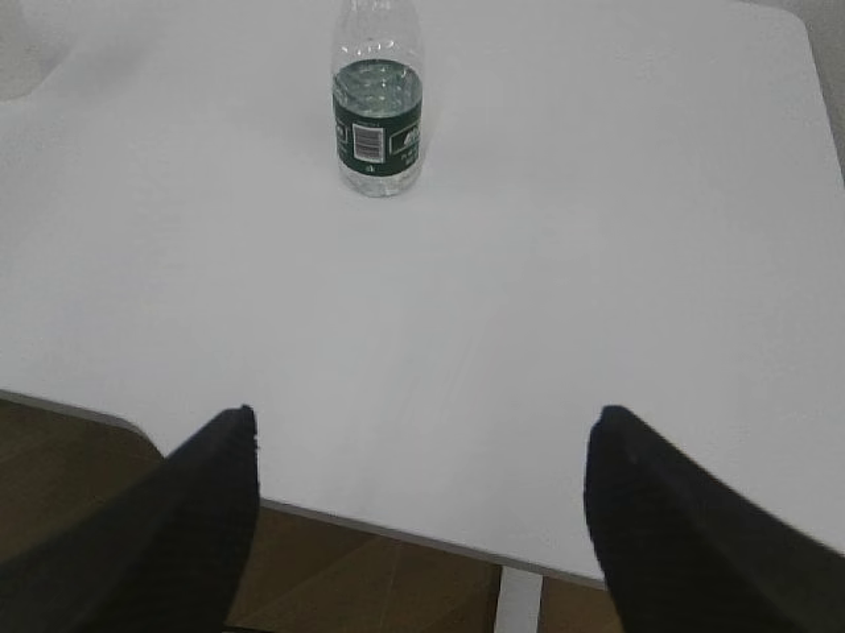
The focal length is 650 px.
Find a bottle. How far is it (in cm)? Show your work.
Position in the image: (376, 60)
Endpoints: (333, 98), (421, 98)
Size in pixels = 421 − 333 = 88 px
Real size ≈ 5.6 cm
Depth = focal length × real size ÷ size in pixels = 650 × 5.6 ÷ 88 = 41.4 cm
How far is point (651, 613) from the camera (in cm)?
9.3
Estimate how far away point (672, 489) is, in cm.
8.8
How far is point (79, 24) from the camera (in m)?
0.557
